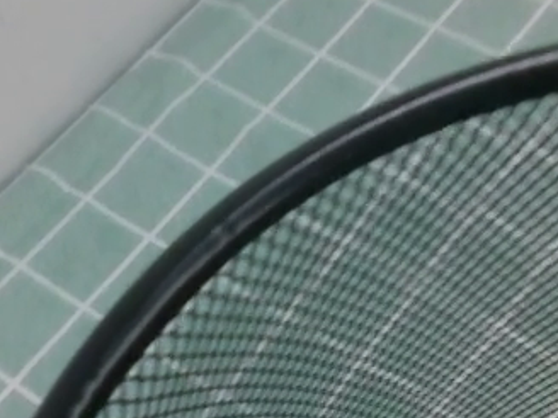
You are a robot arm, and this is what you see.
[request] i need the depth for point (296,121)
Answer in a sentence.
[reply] From where the picture was taken, point (296,121) is about 20.0 in away.
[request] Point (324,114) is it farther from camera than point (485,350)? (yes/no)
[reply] yes
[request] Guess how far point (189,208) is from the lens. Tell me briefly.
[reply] The scene depth at point (189,208) is 19.0 in.
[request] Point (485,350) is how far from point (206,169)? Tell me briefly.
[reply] The 3D distance between point (206,169) and point (485,350) comes to 6.1 in.
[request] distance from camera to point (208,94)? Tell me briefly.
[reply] Point (208,94) sits 20.6 in from the camera.
